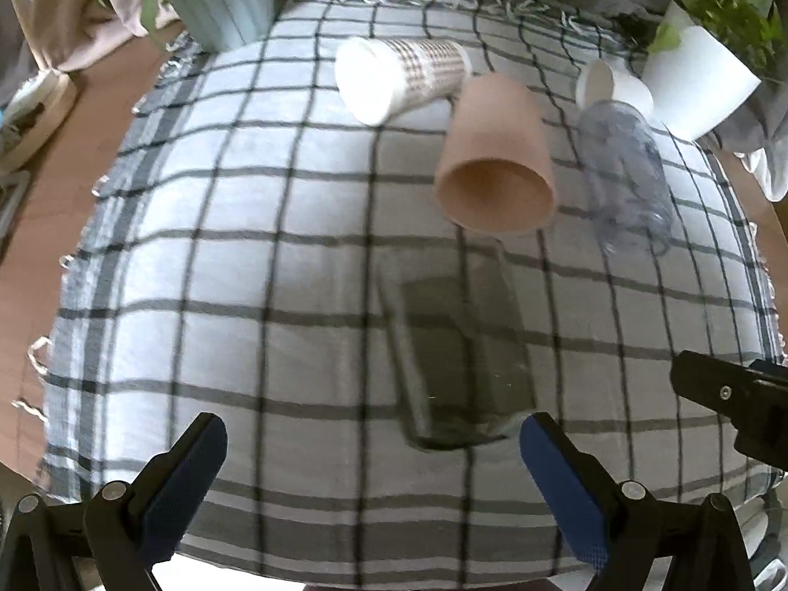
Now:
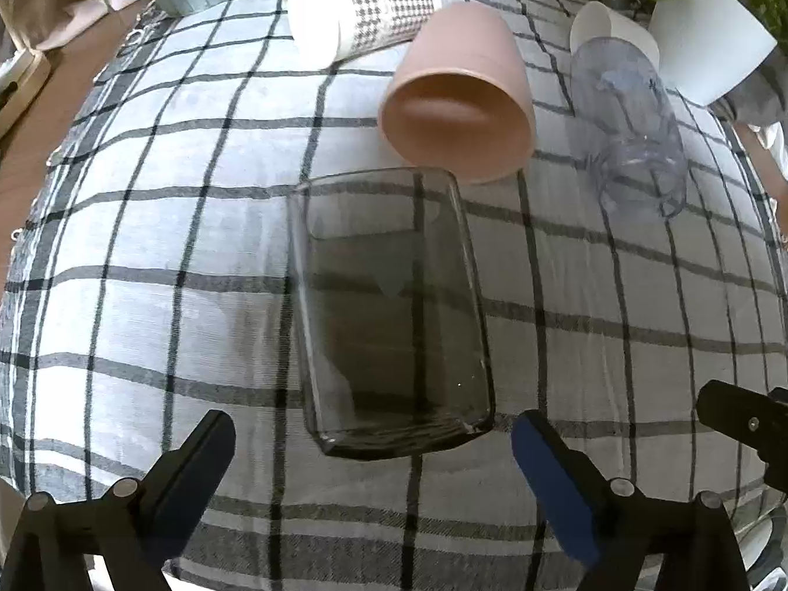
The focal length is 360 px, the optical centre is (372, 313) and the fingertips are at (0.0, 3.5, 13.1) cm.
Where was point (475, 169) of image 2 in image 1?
[507, 225]
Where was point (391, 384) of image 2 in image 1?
[449, 397]
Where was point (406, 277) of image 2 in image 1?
[460, 314]
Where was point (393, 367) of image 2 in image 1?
[452, 383]
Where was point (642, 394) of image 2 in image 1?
[636, 398]
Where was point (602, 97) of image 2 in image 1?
[605, 159]
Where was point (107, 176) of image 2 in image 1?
[171, 213]
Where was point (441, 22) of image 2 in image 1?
[479, 103]
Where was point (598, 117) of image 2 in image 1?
[601, 175]
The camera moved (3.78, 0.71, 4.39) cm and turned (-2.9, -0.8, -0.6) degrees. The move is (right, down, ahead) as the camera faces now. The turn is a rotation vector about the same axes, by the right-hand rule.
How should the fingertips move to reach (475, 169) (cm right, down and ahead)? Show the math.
Same point in image 1: (507, 225)
Lens distortion: significant, but it mostly cancels in the depth
With the camera's turn undone = (507, 225) rotated by (2.9, 0.8, 0.6) degrees = (516, 206)
Disparity in x = 516 - 475 = 41 px
Pixels from centre = 516 - 372 = 144 px
Depth = (focal length × move right - pixels from centre × move ahead) / disparity = (360 × 3.78 - 144 × 4.39) / 41 = (1360.8 - 632.16) / 41 = 728.64 / 41 = 17.8 cm
Right of the camera ≈ 5.6 cm
Down from the camera ≈ -7.8 cm
From the fingertips = (right, down, depth) - fingertips = (5.6, -7.8, 17.8) - (0.0, 3.5, 13.1) = (5.6, -11.3, 4.7) cm
Would the fingertips close on that exact spot? no
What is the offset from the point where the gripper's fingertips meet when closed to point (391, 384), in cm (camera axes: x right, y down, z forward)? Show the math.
Same point in image 1: (449, 397)
Lens distortion: small
With the camera's turn undone = (449, 397) rotated by (2.9, 0.8, 0.6) degrees = (453, 379)
Disparity in x = 453 - 391 = 62 px
Pixels from centre = 453 - 372 = 81 px
Depth = (focal length × move right - pixels from centre × move ahead) / disparity = (360 × 3.78 - 81 × 4.39) / 62 = (1360.8 - 355.59) / 62 = 1005.21 / 62 = 16.2 cm
Right of the camera = (x - centre x) × depth / focal length = (391 - 372) × 16.2 / 360 = 0.9 cm
Down from the camera = (y - centre y) × depth / focal length = (384 - 313) × 16.2 / 360 = 3.2 cm
From the fingertips = (right, down, depth) - fingertips = (0.9, 3.2, 16.2) - (0.0, 3.5, 13.1) = (0.9, -0.3, 3.1) cm
Would the fingertips close on that exact spot? no
